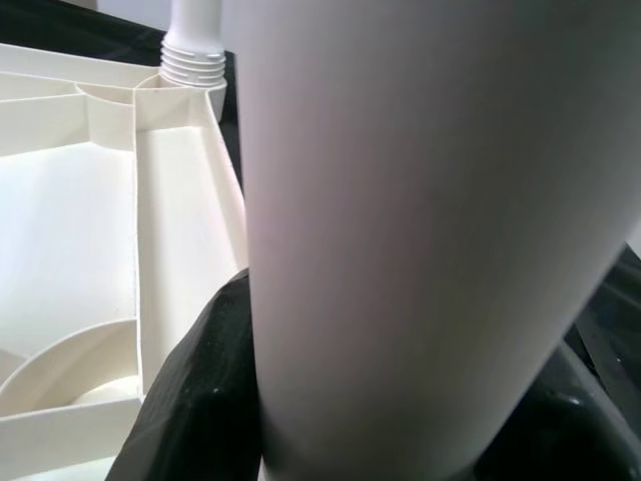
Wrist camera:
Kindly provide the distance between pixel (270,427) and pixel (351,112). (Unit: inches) Roughly 1.8 in.
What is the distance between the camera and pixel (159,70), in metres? Roughly 0.329 m.
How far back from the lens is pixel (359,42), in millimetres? Roughly 40 mm.
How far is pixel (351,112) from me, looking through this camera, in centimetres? Roughly 4.3 cm.
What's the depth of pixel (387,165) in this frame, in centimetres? Roughly 4.5 cm.
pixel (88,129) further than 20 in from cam No.
